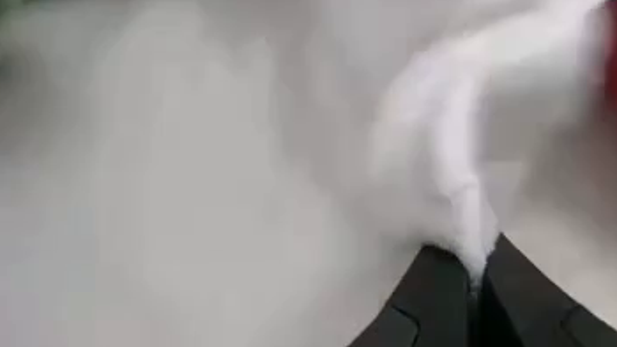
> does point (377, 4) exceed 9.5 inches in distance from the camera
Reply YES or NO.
YES.
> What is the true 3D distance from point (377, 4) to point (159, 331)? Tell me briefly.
14.4 inches
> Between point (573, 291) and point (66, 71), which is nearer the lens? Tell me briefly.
The closer one is point (573, 291).
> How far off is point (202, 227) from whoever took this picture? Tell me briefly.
18.1 inches from the camera.
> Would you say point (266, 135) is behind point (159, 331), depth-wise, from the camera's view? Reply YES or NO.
YES.
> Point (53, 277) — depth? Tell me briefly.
I'd say 17.7 inches.
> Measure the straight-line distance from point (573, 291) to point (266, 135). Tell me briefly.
Roughly 11.2 inches in a straight line.
